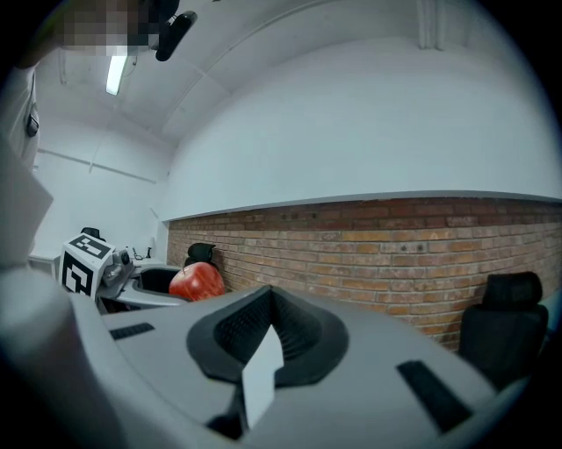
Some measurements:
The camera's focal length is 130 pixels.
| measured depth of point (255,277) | 827 millimeters. |
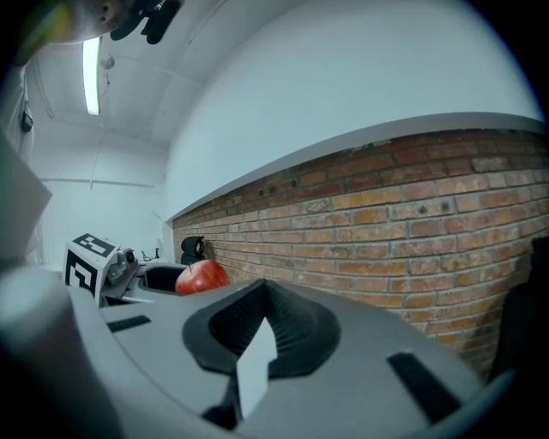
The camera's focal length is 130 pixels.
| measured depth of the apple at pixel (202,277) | 144 millimeters. |
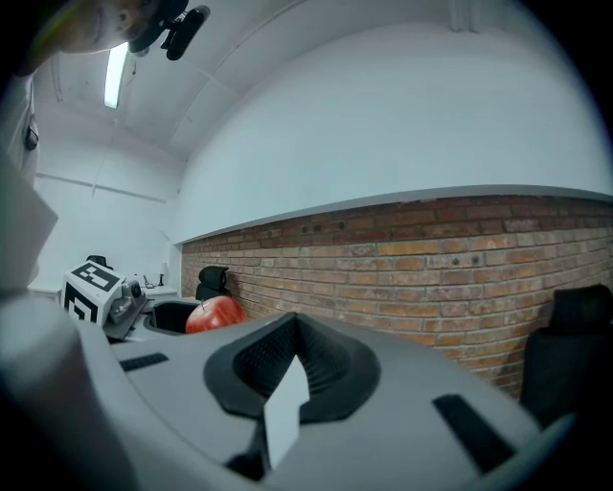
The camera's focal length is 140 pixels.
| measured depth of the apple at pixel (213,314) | 136 millimeters. |
